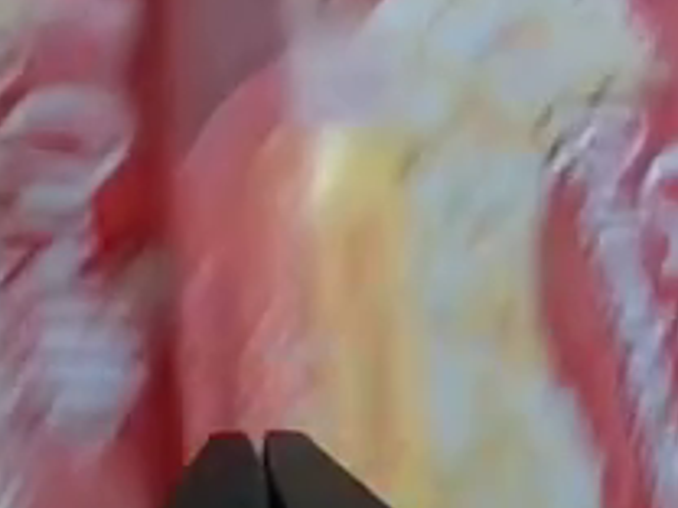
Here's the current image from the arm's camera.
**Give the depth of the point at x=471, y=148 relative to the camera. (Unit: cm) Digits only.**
16.7

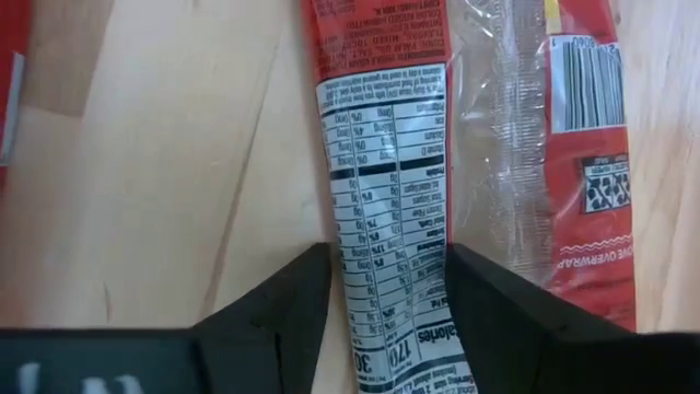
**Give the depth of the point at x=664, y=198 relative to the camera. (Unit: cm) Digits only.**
13.1

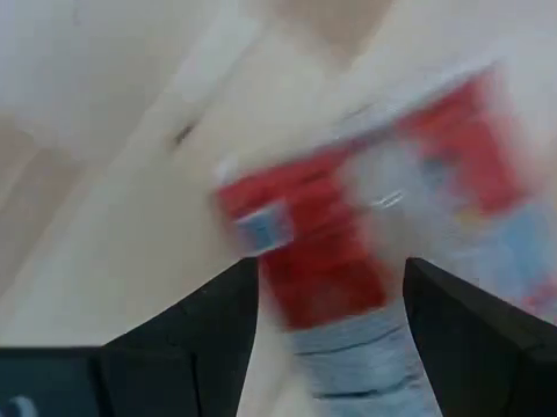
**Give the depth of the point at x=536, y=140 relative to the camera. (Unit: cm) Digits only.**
13.2

